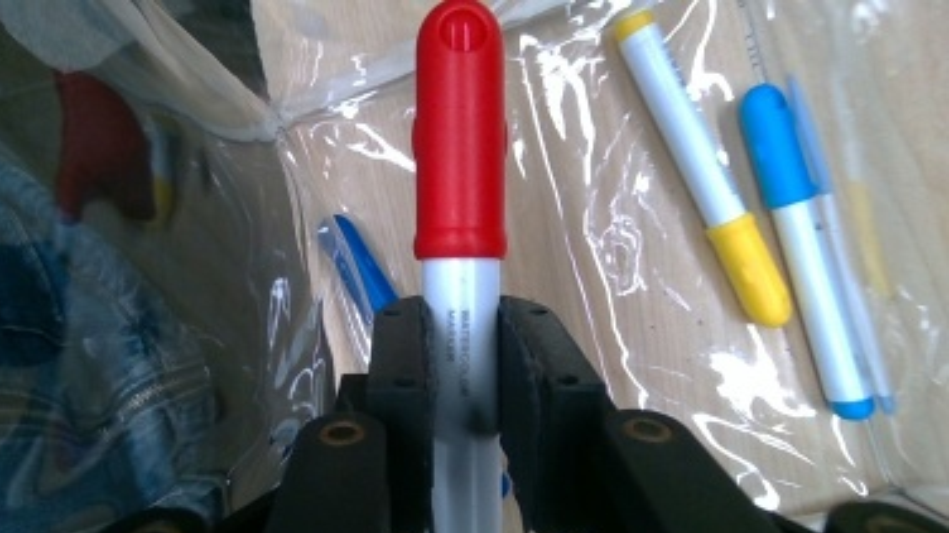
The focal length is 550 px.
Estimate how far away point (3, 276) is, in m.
0.25
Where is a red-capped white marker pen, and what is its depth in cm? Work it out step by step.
Position in the image: (460, 125)
Opposite edges: (427, 301), (498, 301)
Span in the image = 498 - 427 = 71 px
Physical span ≈ 1.5 cm
Depth = focal length × physical span / span in the image = 550 × 1.5 / 71 = 11.6 cm
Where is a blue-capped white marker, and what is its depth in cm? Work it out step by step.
Position in the image: (768, 125)
Opposite edges: (756, 86), (859, 418)
Span in the image = √((859 - 756)² + (418 - 86)²) = 348 px
Physical span ≈ 13.4 cm
Depth = focal length × physical span / span in the image = 550 × 13.4 / 348 = 21.2 cm
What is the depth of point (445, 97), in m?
0.11
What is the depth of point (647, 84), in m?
0.21
